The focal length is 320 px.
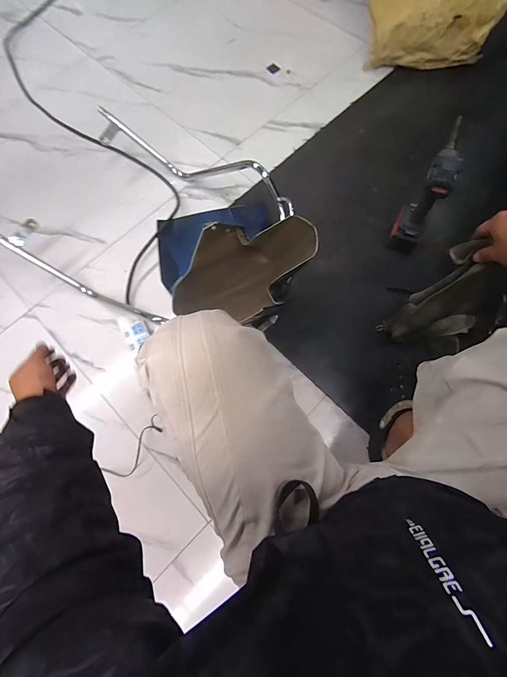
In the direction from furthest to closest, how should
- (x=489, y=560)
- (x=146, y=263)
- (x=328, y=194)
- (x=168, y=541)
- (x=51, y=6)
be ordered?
(x=51, y=6) → (x=328, y=194) → (x=146, y=263) → (x=168, y=541) → (x=489, y=560)

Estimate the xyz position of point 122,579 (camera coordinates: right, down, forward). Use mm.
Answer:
(-117, 215, 286)

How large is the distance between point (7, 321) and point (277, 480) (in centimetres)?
95.9

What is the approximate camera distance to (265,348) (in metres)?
0.435

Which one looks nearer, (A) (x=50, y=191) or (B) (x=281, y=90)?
(A) (x=50, y=191)

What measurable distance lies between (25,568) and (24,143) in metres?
1.343

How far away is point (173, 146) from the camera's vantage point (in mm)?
1070

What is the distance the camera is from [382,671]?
0.157 m

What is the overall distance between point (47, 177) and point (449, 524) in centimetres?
134.6

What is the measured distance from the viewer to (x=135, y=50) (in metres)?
1.226

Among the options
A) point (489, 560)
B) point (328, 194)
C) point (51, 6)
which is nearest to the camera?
point (489, 560)

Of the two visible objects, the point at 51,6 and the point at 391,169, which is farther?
the point at 51,6

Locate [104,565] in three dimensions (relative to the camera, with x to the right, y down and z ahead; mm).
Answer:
(-135, 205, 290)

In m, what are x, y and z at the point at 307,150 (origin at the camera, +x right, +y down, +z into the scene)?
(0.184, -0.636, 1.087)

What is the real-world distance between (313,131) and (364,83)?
293mm

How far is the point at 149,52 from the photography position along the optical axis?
1.220 m

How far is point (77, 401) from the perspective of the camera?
0.837m

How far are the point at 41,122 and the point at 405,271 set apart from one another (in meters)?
1.377

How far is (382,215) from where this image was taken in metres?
1.048

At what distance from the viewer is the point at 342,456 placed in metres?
0.801

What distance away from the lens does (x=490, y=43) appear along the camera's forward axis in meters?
1.240

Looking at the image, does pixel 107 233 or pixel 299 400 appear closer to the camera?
pixel 299 400

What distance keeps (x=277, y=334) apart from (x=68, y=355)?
59.3 cm
